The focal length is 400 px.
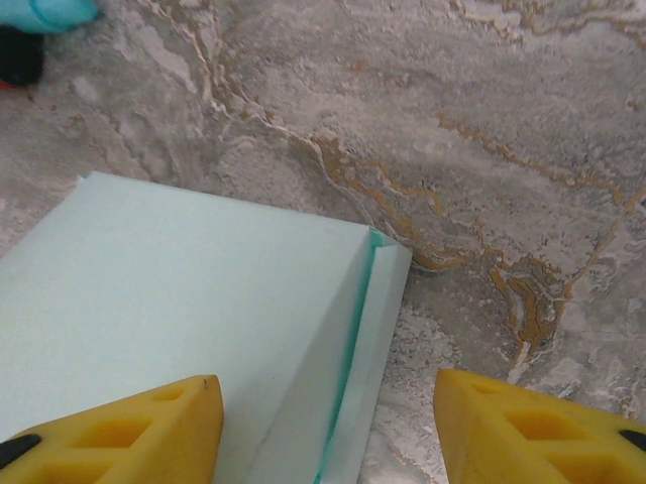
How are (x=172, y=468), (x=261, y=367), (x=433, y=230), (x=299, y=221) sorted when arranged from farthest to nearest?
1. (x=433, y=230)
2. (x=299, y=221)
3. (x=261, y=367)
4. (x=172, y=468)

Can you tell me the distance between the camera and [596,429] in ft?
0.21

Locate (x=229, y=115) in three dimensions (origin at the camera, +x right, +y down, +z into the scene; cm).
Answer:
(-4.9, -6.6, 20.5)

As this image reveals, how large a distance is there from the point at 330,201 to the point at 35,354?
122 millimetres

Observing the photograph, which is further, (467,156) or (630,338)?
(467,156)

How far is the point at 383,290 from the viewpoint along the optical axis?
0.421ft

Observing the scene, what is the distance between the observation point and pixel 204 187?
0.21 metres

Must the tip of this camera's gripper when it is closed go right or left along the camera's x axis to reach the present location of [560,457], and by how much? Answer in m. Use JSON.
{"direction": "right", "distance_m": 0.034}

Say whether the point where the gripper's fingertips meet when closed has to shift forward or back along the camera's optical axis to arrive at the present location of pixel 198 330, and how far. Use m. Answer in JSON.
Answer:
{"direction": "forward", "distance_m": 0.024}

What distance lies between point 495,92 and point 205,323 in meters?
0.13

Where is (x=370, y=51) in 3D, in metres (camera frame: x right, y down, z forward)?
(0.021, -0.085, 0.174)

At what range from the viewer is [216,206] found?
5.76 inches

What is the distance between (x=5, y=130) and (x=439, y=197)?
1.097ft

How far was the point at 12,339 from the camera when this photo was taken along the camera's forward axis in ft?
0.45

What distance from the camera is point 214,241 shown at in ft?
0.45

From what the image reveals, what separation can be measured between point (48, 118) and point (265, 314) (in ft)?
0.88

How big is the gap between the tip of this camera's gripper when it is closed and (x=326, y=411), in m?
0.03

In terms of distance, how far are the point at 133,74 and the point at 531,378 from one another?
0.27 metres

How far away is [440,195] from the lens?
0.15m

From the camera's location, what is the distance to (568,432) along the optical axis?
0.07m

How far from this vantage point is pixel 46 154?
274mm

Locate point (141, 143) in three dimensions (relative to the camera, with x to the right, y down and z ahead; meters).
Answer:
(-0.108, -0.059, 0.233)

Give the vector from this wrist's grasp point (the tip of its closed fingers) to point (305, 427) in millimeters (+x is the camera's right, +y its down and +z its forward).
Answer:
(-6, 17, 17)

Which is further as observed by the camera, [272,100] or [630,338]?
[272,100]

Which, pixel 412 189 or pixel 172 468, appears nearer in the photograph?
pixel 172 468

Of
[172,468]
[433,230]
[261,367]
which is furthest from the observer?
[433,230]
